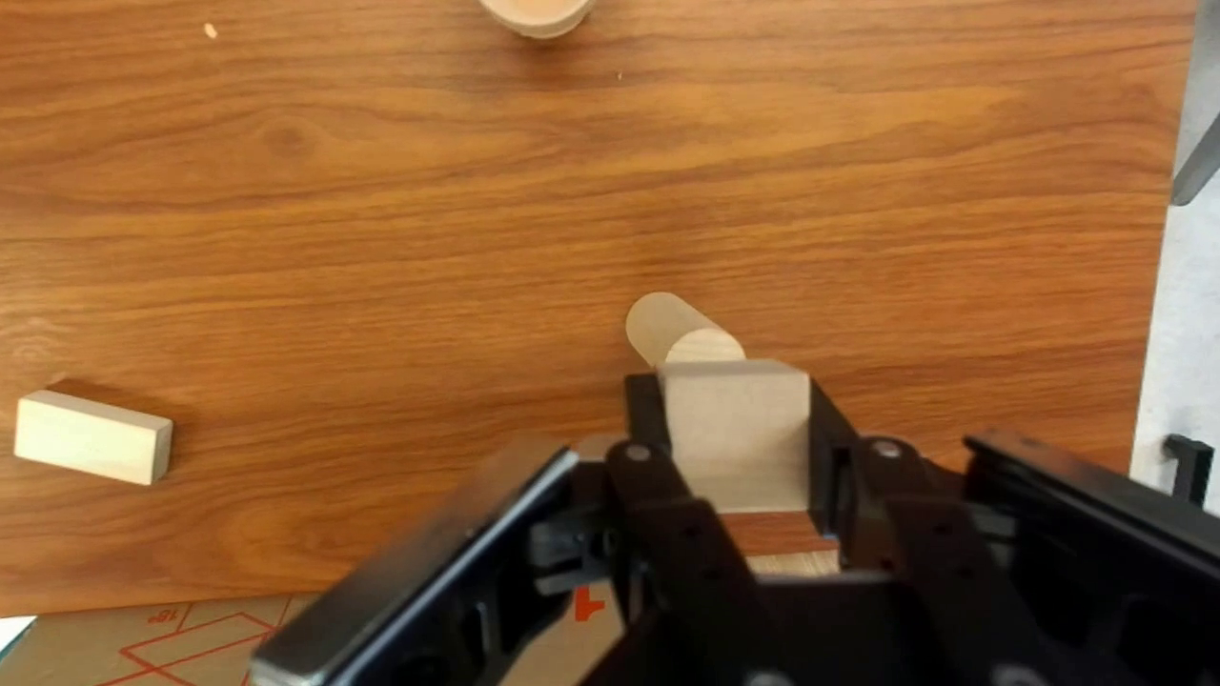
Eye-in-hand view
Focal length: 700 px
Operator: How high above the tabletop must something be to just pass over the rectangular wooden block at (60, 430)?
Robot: 2.1 centimetres
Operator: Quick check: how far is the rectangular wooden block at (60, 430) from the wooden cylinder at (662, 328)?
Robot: 28.4 centimetres
